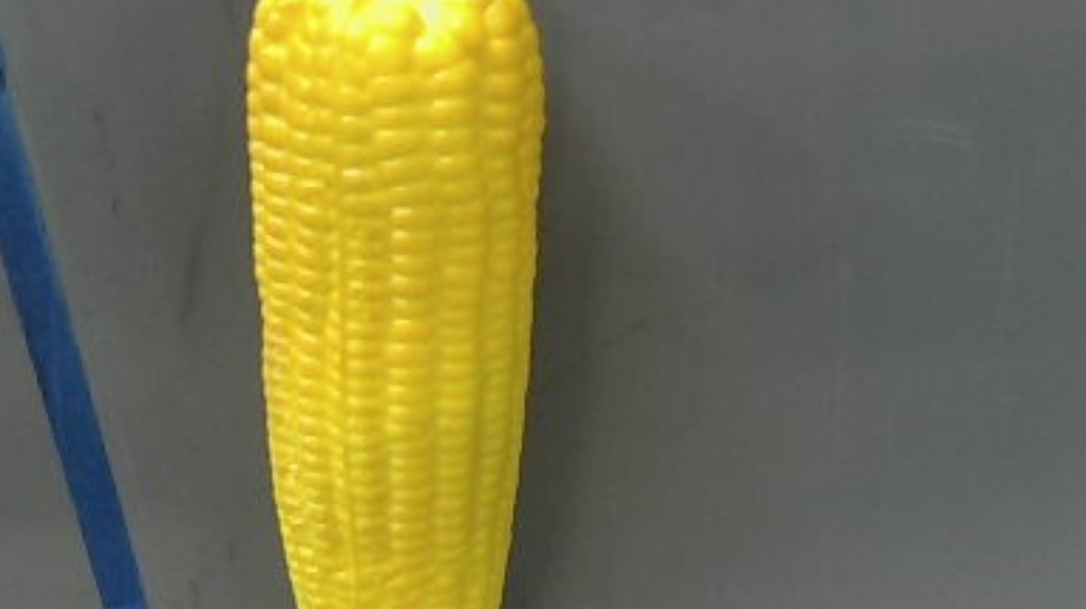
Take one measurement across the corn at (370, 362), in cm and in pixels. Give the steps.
Physical size ≈ 4.7 cm
Edges: (265, 362), (528, 362)
Apparent size = 528 - 265 = 263 px
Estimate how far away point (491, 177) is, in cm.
21.8
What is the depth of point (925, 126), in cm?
26.4
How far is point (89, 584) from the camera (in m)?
0.291
